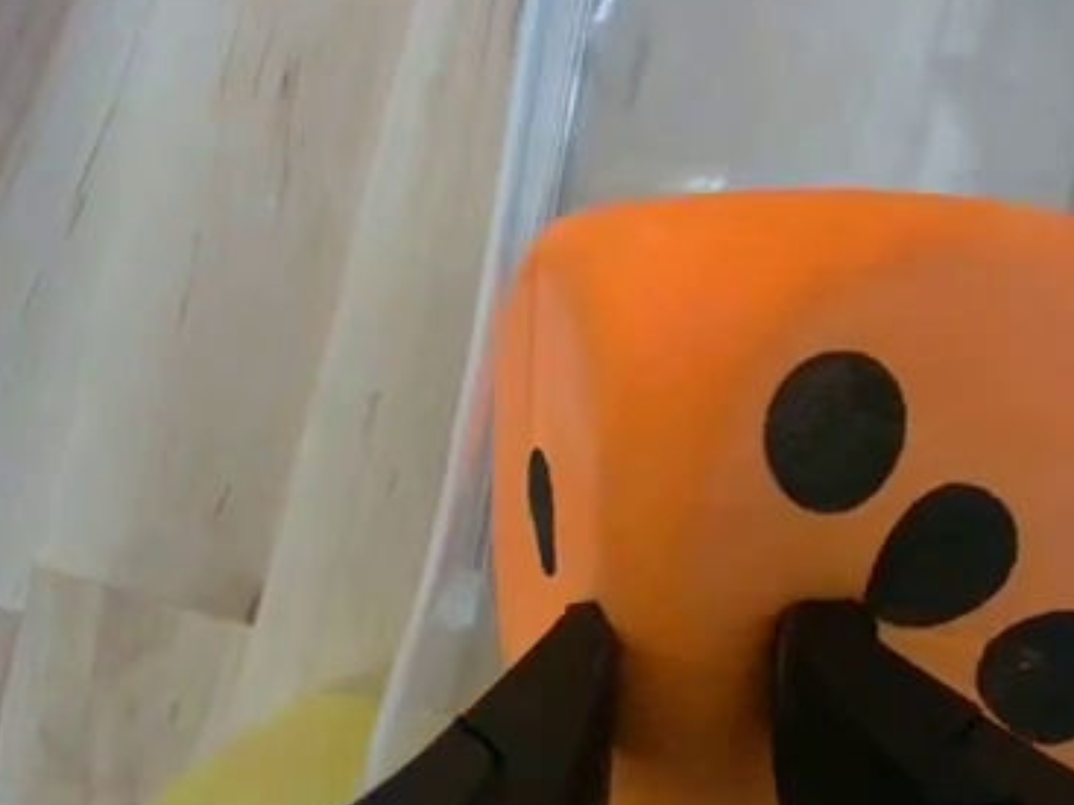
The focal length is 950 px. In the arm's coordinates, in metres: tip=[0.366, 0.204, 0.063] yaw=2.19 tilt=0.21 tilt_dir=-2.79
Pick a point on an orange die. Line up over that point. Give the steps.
Orange die: pixel (850, 478)
Going straight down, the gripper lands at: (683, 637)
Error right in the picture ≈ 0.015 m
Error up in the picture ≈ 0.020 m
Picture right, in the arm's axes = (cos(yaw), sin(yaw)) = (cos(2.19), sin(2.19)) = (-0.580, 0.814)
Picture up, in the arm's axes = (-sin(yaw), cos(yaw)) = (-0.814, -0.580)
Move = error right × picture right + error up × picture up = 0.015 × (-0.580, 0.814) + 0.020 × (-0.814, -0.580) = (-0.025, 0.001) m
Target = tip + move = (0.366, 0.204) + (-0.025, 0.001) = (0.341, 0.205) m
Length of the move = √((-0.025)² + 0.001²) = 0.025 m
Already lined up (within 0.02 m)? 0.025 ≥ 0.02, so no
